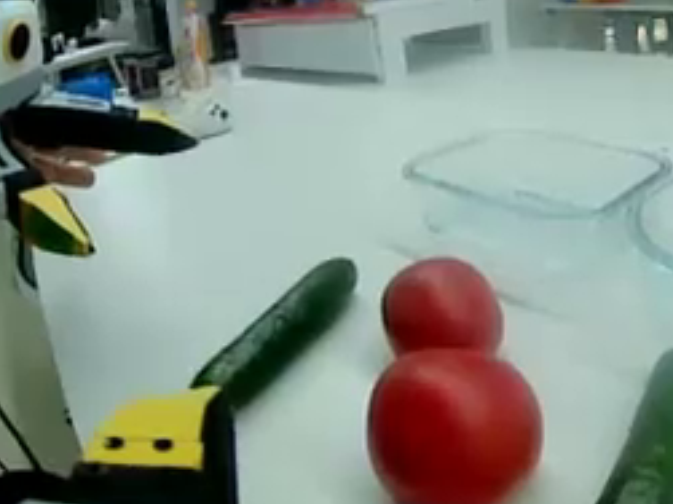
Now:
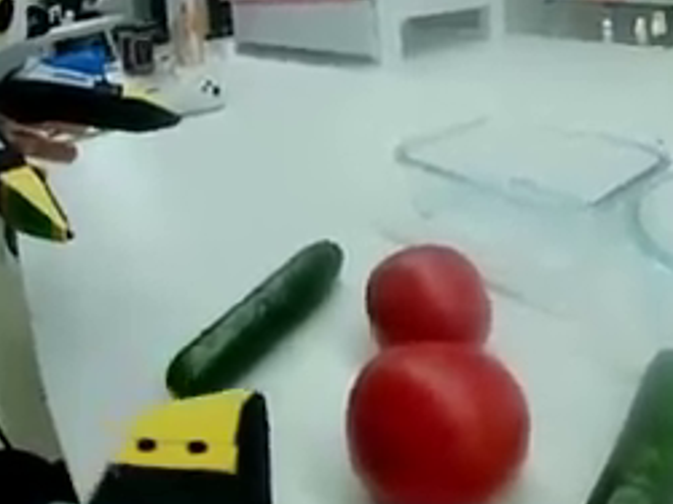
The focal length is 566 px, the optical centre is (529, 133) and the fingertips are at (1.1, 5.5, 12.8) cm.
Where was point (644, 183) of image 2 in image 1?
[647, 189]
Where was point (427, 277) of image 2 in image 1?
[439, 288]
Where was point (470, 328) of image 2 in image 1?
[482, 335]
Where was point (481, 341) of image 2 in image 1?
[492, 347]
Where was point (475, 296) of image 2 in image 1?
[486, 304]
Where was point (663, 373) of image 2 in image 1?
[670, 372]
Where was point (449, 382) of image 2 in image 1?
[462, 387]
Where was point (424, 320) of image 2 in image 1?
[437, 329]
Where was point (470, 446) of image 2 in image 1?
[484, 447]
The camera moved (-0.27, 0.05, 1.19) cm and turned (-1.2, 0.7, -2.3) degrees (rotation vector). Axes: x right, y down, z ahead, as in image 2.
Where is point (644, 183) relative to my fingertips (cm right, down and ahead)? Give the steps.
Match in image 1: (647, 189)
Lens distortion: small
Without the rotation = (647, 189) rotated by (1.2, -0.7, 2.3) degrees = (637, 181)
Shift in x = 637 - 644 = -7 px, too small to triangulate
Estimated depth: about 37.1 cm
Right of the camera: about 7.7 cm
Down from the camera: about 3.3 cm
Offset = (right, down, depth) - fingertips = (7.7, 3.3, 37.1) - (1.1, 5.5, 12.8) = (6.6, -2.2, 24.3) cm
Between the fingers? no
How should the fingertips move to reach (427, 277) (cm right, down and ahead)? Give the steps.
Match in image 1: (439, 288)
Lens distortion: small
Without the rotation = (439, 288) rotated by (1.2, -0.7, 2.3) degrees = (427, 272)
Shift in y = 272 - 277 = -5 px, too small to triangulate
Estimated depth: about 27.9 cm
Right of the camera: about -5.2 cm
Down from the camera: about 7.4 cm
Offset = (right, down, depth) - fingertips = (-5.2, 7.4, 27.9) - (1.1, 5.5, 12.8) = (-6.3, 1.9, 15.1) cm
Between the fingers? no
